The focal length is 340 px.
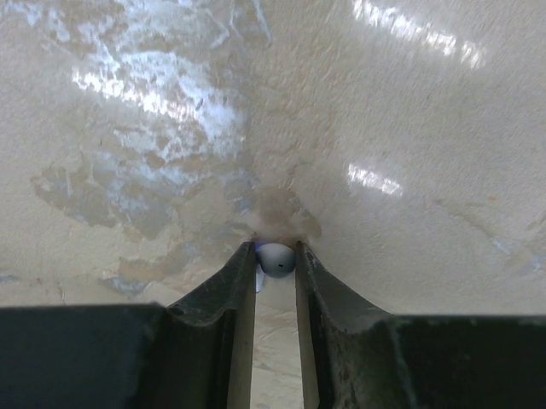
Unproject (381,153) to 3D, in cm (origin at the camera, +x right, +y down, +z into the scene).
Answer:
(3.9, -2.1, 12.8)

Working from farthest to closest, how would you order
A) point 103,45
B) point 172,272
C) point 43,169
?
point 172,272 → point 43,169 → point 103,45

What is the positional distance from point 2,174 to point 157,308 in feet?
0.508

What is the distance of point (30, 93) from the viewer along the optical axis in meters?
0.126

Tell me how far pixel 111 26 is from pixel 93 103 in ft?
0.094

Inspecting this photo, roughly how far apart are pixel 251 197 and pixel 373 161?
0.167 ft

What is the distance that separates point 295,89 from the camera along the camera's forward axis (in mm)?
119

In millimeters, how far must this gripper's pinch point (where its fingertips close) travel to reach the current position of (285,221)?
14

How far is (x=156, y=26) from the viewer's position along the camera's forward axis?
4.42 inches

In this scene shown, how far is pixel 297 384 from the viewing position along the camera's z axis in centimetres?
19.8

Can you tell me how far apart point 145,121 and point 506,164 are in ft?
0.457

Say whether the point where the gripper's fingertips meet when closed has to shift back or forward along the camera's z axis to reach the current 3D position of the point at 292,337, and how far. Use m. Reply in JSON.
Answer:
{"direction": "forward", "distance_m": 0.029}

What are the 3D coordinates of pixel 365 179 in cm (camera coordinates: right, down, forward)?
(3.4, -1.2, 13.4)

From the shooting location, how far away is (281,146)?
129 mm

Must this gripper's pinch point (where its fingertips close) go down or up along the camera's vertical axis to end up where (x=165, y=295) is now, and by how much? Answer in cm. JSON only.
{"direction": "down", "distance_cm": 2.6}

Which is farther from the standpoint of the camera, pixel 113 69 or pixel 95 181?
pixel 95 181

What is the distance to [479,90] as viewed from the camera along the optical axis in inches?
4.53

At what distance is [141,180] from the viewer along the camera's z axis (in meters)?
0.140

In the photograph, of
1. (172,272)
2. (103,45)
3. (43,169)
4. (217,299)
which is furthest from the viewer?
(172,272)

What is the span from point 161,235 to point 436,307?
13.5cm

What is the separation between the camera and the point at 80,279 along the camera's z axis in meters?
0.169

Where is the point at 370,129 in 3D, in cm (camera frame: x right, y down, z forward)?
(3.4, -3.0, 12.4)

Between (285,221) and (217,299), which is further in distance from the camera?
(285,221)

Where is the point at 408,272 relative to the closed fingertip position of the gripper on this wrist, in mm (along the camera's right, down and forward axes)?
(60, 11, 4)

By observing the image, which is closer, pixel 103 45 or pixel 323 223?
pixel 103 45

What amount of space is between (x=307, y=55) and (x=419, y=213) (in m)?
0.077

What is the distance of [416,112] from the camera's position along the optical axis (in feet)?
0.394
